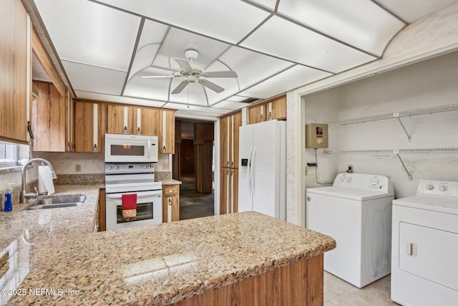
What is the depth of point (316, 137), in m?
2.867
